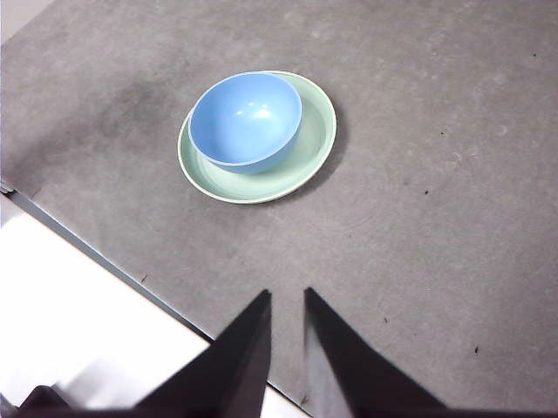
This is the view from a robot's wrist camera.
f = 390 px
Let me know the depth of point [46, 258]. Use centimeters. Roughly 47.9 centimeters from the viewpoint.
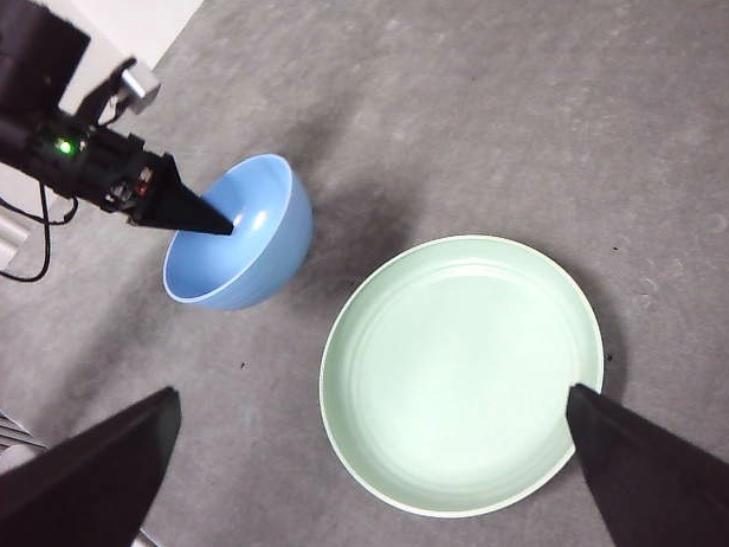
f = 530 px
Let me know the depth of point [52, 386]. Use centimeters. Roughly 57.4 centimeters from the viewpoint.
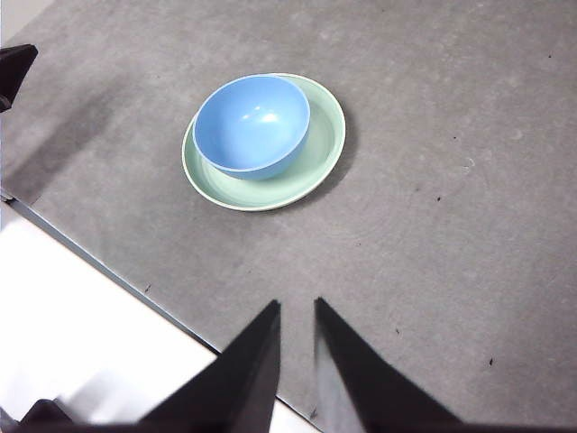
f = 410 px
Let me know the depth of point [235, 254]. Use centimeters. Roughly 44.4 centimeters from the viewpoint.
